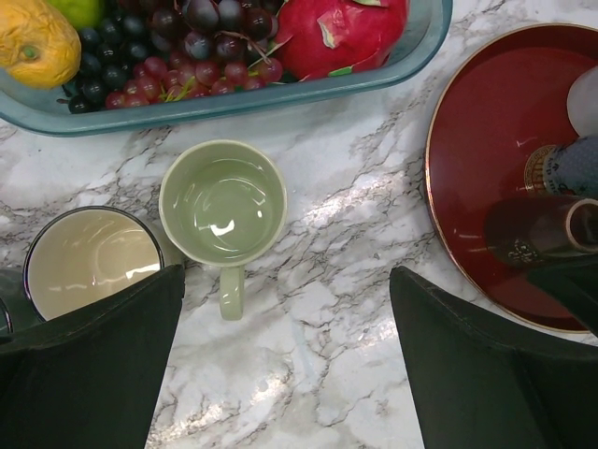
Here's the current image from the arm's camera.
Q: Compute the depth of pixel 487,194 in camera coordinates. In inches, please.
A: about 14.2 in
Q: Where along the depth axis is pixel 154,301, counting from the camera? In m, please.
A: about 0.121 m
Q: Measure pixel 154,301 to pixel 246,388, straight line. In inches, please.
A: about 9.4 in
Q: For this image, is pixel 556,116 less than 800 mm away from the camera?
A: yep
